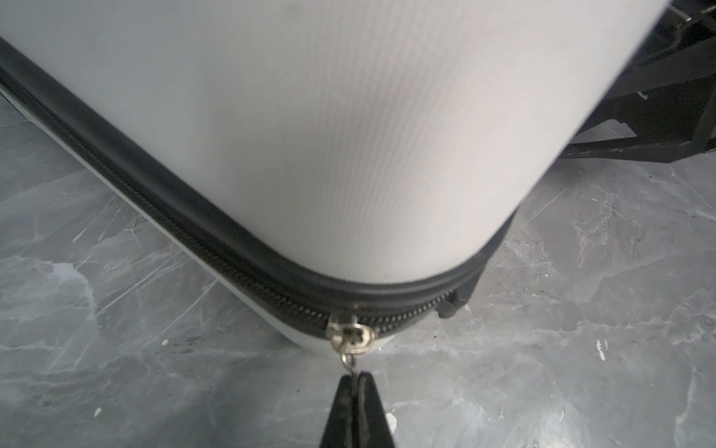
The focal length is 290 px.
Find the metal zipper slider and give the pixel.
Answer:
(350, 335)

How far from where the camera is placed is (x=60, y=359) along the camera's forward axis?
169mm

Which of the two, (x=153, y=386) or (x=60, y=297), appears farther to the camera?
(x=60, y=297)

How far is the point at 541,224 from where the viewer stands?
248mm

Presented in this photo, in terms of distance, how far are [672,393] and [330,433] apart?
0.768 ft

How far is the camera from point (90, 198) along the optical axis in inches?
9.11

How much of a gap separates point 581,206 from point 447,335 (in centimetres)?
18.0

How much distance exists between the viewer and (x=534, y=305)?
0.206 m

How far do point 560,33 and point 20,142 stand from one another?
39.8 centimetres

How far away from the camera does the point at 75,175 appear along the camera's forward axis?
244 mm

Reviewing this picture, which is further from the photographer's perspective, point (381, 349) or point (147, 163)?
point (381, 349)

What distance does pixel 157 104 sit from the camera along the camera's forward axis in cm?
6.7

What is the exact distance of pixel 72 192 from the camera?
9.21 inches

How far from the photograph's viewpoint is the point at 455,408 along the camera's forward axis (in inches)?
6.59

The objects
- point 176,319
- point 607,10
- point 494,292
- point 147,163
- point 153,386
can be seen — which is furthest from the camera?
point 494,292

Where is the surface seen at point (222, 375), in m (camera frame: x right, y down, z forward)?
(-0.078, 0.081, 0.170)

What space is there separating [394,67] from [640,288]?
28.2 centimetres

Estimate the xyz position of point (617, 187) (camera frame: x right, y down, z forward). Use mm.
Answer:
(251, -33, 280)
